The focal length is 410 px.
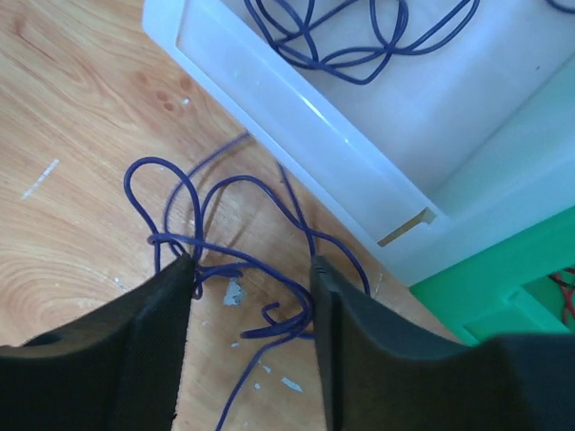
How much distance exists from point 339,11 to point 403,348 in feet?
0.43

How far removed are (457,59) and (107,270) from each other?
0.16 m

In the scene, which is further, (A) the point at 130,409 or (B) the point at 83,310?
(B) the point at 83,310

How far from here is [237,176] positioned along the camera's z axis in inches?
6.30

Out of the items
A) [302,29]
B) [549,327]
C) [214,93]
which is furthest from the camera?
[302,29]

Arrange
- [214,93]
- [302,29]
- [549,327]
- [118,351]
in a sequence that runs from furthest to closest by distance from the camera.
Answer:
[302,29] > [214,93] > [549,327] > [118,351]

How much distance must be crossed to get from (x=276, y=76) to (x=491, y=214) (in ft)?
0.22

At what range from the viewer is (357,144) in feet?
0.37

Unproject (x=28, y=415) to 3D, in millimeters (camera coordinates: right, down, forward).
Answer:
(-33, 25, 50)

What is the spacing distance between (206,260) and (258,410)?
0.06m

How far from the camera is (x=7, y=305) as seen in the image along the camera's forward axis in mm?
166

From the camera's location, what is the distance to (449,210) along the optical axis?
11.0cm

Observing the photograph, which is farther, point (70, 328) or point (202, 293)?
point (202, 293)

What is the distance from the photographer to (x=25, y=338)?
16.6 cm

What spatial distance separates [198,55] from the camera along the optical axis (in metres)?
0.12

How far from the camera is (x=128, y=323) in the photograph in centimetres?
8.3

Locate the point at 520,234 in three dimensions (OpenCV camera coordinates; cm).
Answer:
(5.2, 0.4, 9.4)

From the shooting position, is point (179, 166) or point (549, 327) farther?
point (179, 166)

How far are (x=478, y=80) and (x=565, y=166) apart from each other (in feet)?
0.27

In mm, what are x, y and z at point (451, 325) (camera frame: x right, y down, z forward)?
(48, 32, 122)

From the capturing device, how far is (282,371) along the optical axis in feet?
0.52

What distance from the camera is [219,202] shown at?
161 mm
